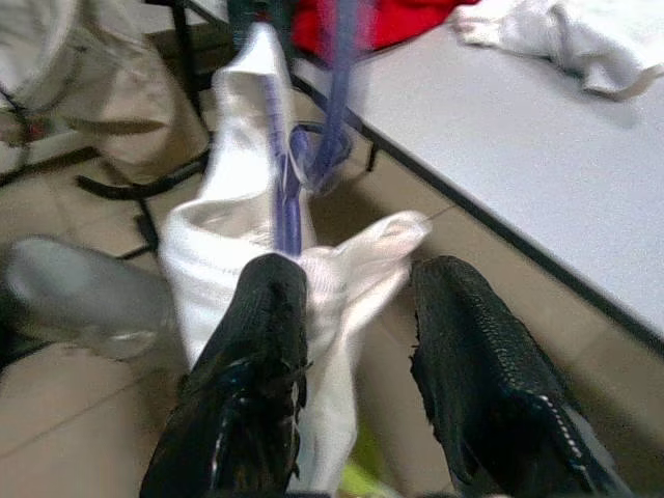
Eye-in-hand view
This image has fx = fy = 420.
### Quick one: depth of point (528, 76)?
Around 44.7 cm

### Judging from the image, how far is point (221, 136) from point (257, 195)?
Around 5.5 cm

### In this picture, how far from the camera is point (201, 254)?
Around 11.5 cm

### Tell me the distance from the camera to point (257, 195).
Around 14.8 cm

### Distance of point (221, 136) from the lens?
Around 18.7 cm

### Distance from camera to point (157, 139) minus distance to point (266, 468): what is it?
Around 73.3 cm

### Work out how far point (466, 351) is from the camera's viewpoint.
Around 6.7 cm

